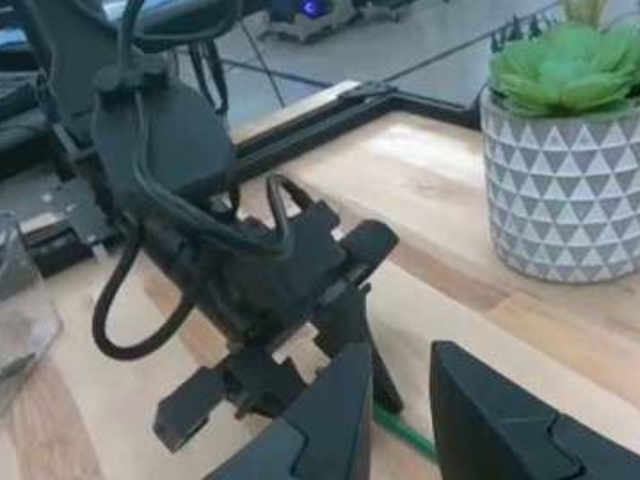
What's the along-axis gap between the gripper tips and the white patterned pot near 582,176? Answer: Approx. 26 centimeters.
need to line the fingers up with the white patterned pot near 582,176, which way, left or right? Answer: Right.
